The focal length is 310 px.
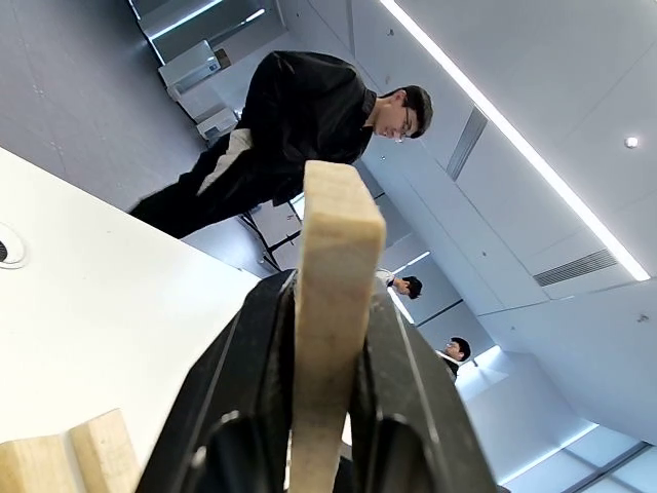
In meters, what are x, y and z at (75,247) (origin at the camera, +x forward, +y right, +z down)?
(0.378, -0.307, -0.019)

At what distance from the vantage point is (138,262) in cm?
48.1

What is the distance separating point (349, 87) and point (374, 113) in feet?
0.485

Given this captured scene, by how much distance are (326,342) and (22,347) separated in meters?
0.324

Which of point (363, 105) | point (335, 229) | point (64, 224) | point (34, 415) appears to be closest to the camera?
point (335, 229)

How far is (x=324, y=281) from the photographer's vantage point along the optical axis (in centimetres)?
6.1

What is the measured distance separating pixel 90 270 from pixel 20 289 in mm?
98

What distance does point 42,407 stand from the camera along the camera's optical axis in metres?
0.243

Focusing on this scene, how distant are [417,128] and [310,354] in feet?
4.202

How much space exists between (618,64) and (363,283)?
91.77 inches

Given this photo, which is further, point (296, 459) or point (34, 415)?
point (34, 415)

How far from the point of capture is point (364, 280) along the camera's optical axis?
0.062 metres

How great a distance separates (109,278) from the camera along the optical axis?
40.2 centimetres

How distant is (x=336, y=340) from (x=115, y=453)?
281 millimetres

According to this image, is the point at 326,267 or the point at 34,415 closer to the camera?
the point at 326,267

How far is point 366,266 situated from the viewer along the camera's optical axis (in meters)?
0.061

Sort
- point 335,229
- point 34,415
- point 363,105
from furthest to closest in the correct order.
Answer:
point 363,105
point 34,415
point 335,229

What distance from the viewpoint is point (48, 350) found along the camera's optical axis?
0.910ft

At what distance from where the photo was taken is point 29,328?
0.895 ft

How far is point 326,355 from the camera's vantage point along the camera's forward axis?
0.066 metres

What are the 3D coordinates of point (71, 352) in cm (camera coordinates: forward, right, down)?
(29.8, -24.6, 8.7)

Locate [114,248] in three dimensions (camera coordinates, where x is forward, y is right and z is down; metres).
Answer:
(0.444, -0.304, -0.021)

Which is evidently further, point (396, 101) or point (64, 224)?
point (396, 101)
